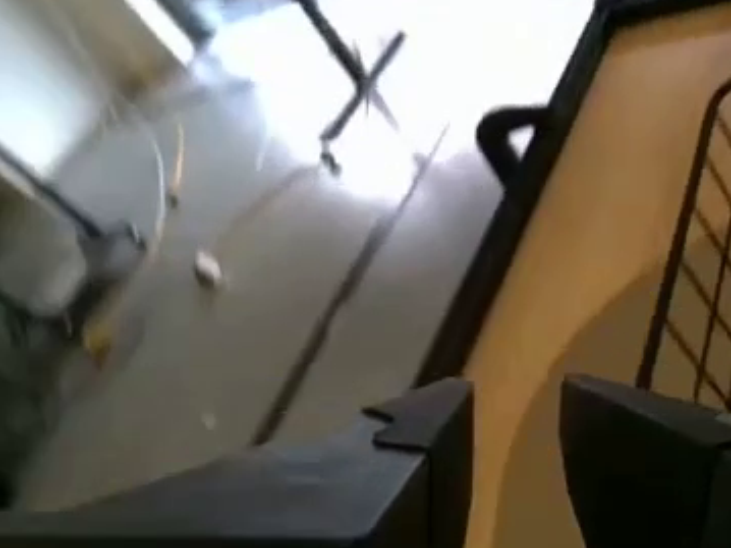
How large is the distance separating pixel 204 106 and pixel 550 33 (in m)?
2.30

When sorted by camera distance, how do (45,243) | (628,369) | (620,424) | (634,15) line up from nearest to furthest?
1. (620,424)
2. (628,369)
3. (634,15)
4. (45,243)

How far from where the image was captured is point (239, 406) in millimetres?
2012

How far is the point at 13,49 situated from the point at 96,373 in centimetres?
221.4

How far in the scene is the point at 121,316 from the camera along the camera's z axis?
2.87 metres

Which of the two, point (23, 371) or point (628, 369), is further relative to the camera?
point (23, 371)

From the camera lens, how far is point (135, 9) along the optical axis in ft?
13.47

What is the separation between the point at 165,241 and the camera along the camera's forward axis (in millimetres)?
3118

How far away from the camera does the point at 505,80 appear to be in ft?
7.64

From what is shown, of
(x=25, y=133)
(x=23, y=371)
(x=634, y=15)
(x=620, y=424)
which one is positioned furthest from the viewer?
(x=25, y=133)

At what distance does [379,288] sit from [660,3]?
1503mm

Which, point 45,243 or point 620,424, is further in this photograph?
point 45,243

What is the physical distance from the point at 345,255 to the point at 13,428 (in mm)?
1534

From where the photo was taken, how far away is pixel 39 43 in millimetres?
3986

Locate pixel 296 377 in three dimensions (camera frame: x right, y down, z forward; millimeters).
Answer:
(-194, 302, 1946)

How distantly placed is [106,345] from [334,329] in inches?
47.62

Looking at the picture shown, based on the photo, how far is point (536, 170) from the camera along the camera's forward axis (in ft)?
1.74

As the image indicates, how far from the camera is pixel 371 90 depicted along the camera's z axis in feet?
9.61

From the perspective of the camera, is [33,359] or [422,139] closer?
[422,139]

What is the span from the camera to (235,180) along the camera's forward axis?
3118 mm

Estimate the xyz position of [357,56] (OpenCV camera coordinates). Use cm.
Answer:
(-2.7, -98.4, 305.0)

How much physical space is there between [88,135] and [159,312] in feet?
6.57

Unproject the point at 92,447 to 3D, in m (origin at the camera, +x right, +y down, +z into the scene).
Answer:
(-0.907, 0.585, 2.332)
